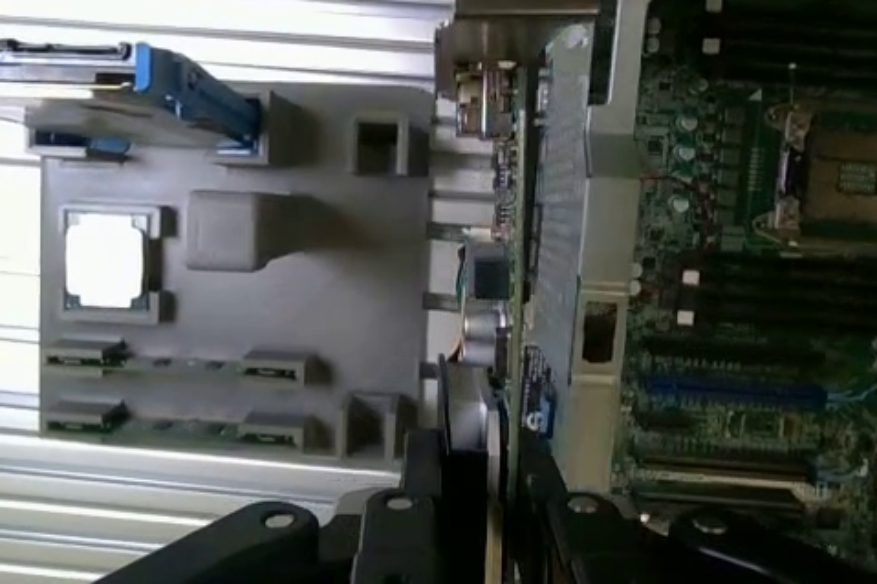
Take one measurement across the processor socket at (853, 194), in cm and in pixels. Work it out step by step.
Physical size ≈ 7.2 cm
Edges: (851, 247), (859, 107)
Size in pixels = √((859 − 851)² + (247 − 107)²) = 140 px
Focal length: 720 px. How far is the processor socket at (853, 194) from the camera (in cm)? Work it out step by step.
Distance = focal length × physical size / size in pixels = 720 × 7.2 / 140 = 37.0 cm
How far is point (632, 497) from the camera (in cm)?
38.8
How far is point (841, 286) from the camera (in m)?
0.372
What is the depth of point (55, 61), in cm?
24.9
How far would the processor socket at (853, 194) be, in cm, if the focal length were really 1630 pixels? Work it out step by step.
Distance = focal length × physical size / size in pixels = 1630 × 7.2 / 140 = 83.8 cm
